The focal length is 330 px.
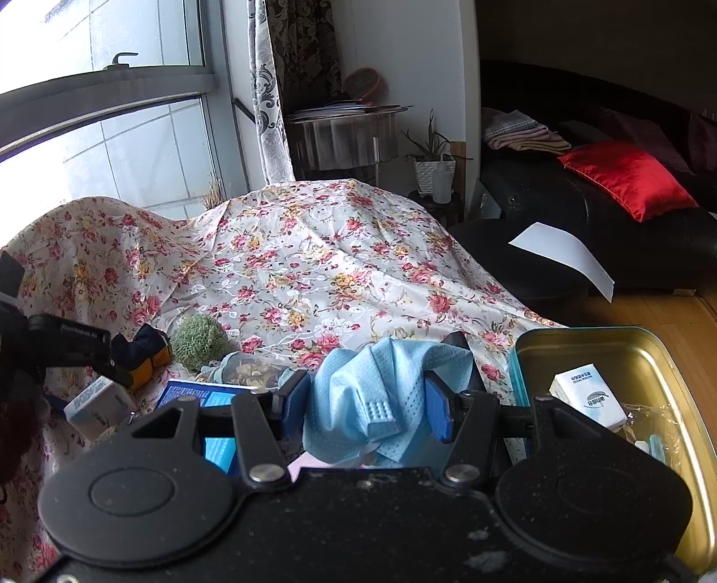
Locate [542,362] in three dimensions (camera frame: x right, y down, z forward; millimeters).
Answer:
(180, 68, 306)

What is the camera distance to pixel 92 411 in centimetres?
20.6

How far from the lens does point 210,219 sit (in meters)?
0.57

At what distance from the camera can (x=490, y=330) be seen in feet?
1.12

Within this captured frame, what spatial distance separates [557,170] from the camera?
906 millimetres

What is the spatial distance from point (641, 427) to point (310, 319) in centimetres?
36.7

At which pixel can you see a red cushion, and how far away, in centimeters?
(628, 179), 73.4 centimeters

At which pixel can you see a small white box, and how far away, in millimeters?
(587,395), 239 millimeters

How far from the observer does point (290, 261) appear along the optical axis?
47.7 centimetres

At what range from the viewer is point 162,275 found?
1.316ft

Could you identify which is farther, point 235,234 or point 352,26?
point 352,26

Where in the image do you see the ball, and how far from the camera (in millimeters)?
(199, 334), 298 millimeters

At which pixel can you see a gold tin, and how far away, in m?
[628,354], 0.294 m

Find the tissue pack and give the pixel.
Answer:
(98,403)

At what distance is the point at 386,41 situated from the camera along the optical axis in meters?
0.86

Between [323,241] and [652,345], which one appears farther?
[323,241]

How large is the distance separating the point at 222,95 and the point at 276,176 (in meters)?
0.53

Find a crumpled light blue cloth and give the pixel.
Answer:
[381, 395]

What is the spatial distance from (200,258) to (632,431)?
1.998 feet

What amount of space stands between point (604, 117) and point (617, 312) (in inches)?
57.50

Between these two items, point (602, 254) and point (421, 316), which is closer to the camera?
point (421, 316)

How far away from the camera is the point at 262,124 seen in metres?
0.83

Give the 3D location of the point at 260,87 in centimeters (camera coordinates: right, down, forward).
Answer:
(-29.7, -57.8, 76.5)
